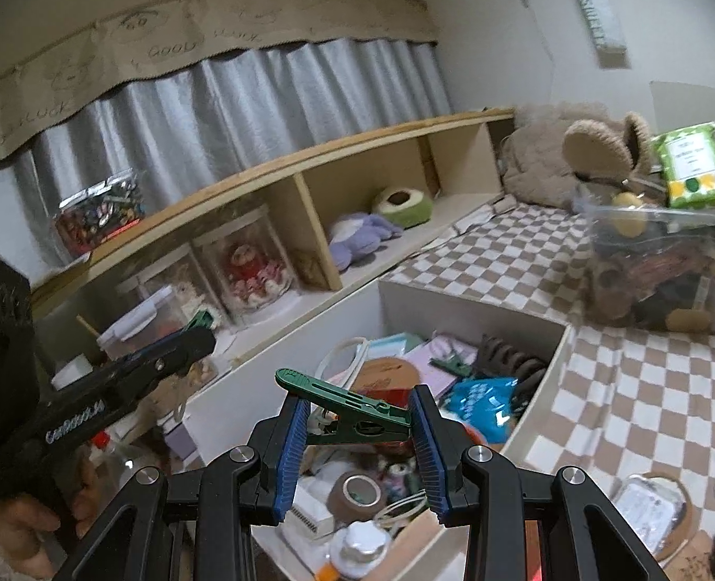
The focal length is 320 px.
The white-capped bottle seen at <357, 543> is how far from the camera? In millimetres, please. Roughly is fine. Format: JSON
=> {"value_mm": 169}
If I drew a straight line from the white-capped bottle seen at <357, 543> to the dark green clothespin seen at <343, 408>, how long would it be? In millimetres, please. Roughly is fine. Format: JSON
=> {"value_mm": 143}
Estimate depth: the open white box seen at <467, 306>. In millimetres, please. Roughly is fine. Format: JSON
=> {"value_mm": 350}
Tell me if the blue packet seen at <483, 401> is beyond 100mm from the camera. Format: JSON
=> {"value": true}
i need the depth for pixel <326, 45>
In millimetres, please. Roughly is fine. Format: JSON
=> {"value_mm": 845}
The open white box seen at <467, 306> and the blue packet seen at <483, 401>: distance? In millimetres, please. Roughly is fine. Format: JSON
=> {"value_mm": 118}
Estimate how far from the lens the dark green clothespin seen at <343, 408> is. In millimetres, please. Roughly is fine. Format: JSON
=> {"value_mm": 107}
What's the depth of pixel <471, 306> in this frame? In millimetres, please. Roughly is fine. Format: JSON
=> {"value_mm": 347}
